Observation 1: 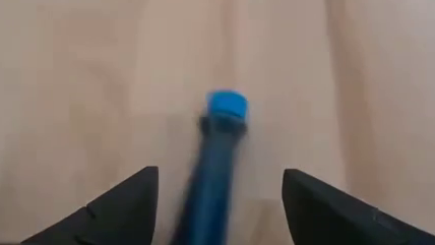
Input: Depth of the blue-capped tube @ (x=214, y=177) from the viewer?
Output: Approximately 121 mm.
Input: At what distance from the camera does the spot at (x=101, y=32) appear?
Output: Approximately 156 mm.
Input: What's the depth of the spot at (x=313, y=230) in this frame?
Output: Estimated at 86 mm.
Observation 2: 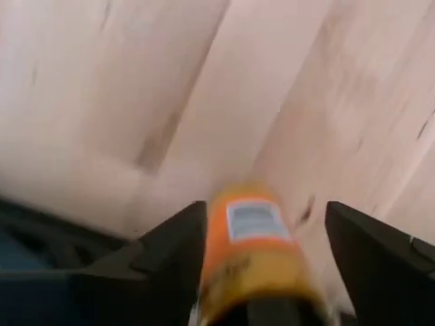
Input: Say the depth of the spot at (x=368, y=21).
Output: Roughly 146 mm from the viewpoint.
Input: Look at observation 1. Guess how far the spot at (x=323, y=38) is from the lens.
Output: Its depth is about 165 mm.
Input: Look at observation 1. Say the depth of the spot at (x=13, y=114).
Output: Estimated at 136 mm.
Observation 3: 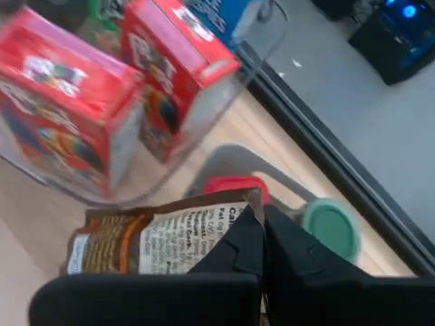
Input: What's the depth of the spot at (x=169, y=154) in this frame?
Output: Depth: 269 mm.
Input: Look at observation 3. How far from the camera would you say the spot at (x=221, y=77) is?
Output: 194 mm, roughly.
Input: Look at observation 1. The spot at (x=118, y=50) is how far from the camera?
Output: Approximately 153 mm.
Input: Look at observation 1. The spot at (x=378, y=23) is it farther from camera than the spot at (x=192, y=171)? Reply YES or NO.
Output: YES
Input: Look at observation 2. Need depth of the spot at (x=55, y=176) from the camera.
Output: 170 mm from the camera.
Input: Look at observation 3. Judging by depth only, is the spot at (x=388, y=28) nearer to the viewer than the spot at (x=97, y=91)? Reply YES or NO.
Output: NO
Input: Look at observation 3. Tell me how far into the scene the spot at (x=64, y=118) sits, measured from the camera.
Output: That's 170 mm.
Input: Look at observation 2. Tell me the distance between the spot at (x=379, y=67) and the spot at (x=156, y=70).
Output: That's roughly 119 mm.
